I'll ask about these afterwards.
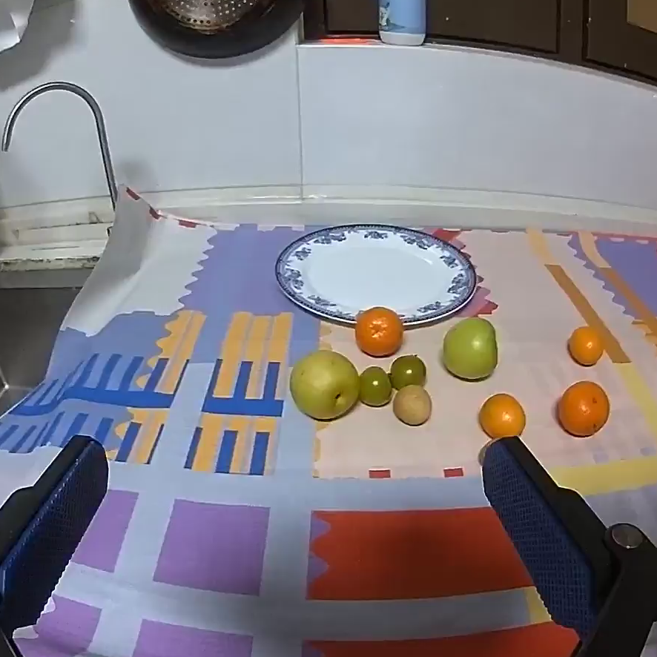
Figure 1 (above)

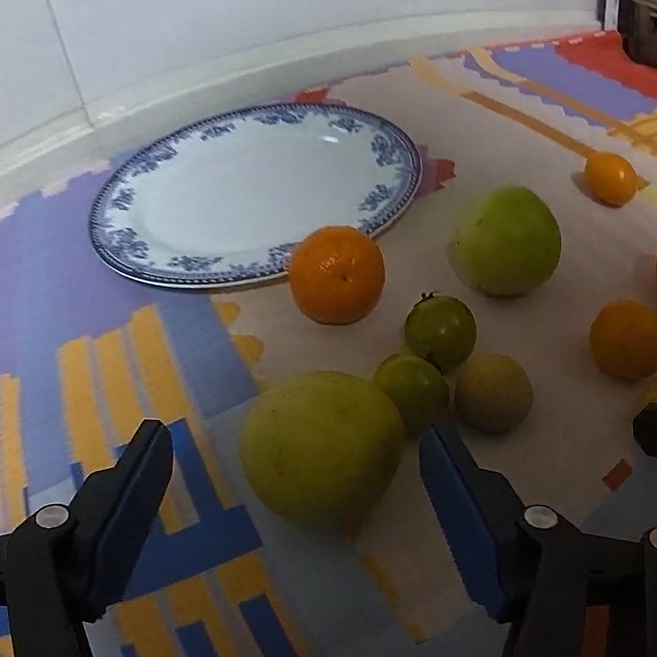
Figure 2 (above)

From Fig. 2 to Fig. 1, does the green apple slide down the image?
yes

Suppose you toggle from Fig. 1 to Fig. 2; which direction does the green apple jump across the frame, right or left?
right

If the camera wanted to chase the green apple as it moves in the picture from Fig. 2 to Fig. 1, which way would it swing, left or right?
left

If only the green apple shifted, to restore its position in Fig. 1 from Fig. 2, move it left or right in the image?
left

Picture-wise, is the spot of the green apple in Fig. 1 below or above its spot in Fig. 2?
below

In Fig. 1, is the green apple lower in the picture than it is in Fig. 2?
yes

